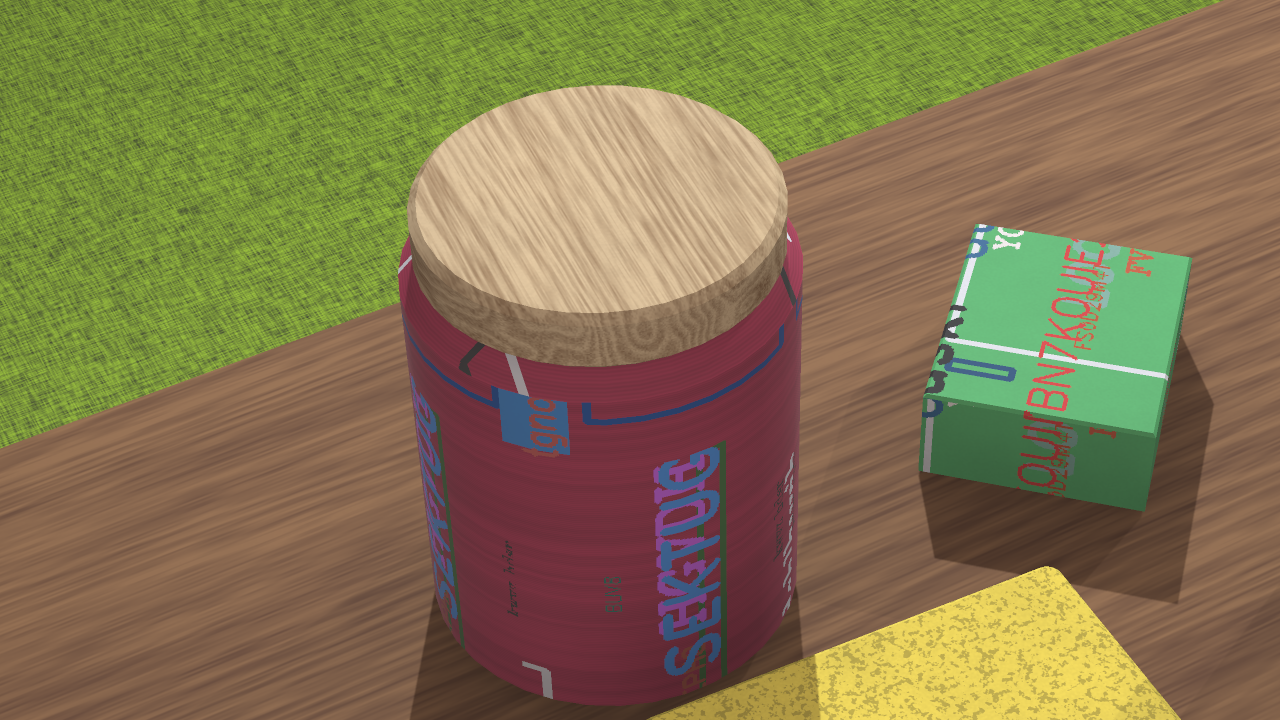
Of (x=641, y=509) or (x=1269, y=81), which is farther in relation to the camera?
(x=1269, y=81)

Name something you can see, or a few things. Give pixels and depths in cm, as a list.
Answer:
- box (1055, 366): 64.4 cm

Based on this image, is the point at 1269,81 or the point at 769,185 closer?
the point at 769,185

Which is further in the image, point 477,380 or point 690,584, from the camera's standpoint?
point 690,584

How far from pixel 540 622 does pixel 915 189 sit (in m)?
0.22

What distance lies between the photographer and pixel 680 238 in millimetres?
536

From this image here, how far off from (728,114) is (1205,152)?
150.0cm

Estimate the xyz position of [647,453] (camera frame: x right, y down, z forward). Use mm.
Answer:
(2, 20, 540)

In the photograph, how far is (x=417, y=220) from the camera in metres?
0.54

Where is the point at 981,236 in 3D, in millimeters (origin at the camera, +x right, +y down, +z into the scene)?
(92, -33, 683)

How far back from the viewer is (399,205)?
2.16 meters

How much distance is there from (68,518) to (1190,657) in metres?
0.28

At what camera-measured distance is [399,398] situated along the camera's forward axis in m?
0.68

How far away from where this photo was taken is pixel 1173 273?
0.67 metres

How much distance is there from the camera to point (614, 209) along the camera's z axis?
544 millimetres

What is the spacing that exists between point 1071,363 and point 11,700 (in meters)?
0.28

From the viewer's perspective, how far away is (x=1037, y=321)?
2.156 feet

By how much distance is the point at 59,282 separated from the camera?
6.878ft
